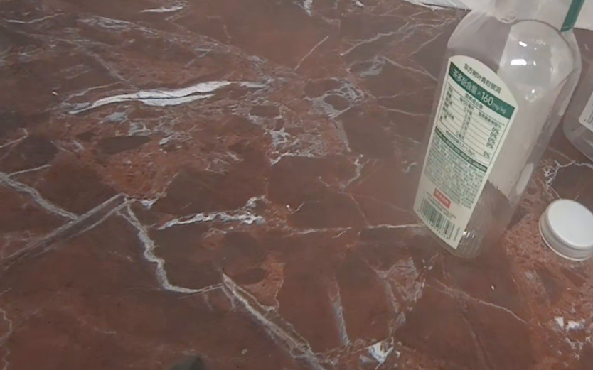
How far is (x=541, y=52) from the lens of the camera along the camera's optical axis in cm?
19.3

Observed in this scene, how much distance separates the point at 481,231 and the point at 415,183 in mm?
67

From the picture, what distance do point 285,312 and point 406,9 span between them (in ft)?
1.083

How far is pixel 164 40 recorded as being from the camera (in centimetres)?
41.9

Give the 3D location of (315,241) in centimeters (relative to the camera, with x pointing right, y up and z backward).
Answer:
(1.4, -3.0, -29.9)

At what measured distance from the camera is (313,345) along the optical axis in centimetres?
26.0

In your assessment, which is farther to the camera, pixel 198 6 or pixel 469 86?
pixel 198 6

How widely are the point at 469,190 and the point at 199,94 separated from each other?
216 mm

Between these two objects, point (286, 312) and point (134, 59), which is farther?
point (134, 59)

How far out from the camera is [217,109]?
0.369 metres

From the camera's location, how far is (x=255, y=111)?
36.9cm

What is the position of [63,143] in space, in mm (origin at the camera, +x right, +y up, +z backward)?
(-135, 27, -346)

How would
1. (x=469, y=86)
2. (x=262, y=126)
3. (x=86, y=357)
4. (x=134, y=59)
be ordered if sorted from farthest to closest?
1. (x=134, y=59)
2. (x=262, y=126)
3. (x=86, y=357)
4. (x=469, y=86)

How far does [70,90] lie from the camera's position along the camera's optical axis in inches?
14.86

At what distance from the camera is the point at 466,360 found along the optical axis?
25.1 centimetres

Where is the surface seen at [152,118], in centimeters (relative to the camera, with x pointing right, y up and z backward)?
(-9.1, 4.4, -36.2)

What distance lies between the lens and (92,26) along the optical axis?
0.425 m

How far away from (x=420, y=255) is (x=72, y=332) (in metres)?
0.176

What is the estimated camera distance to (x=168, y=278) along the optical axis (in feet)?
0.940

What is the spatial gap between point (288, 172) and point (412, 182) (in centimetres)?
8.4

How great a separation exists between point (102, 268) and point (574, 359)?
0.838ft

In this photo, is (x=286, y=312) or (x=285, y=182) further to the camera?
(x=285, y=182)

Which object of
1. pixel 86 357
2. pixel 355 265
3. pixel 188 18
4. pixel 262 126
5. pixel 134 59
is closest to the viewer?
pixel 86 357
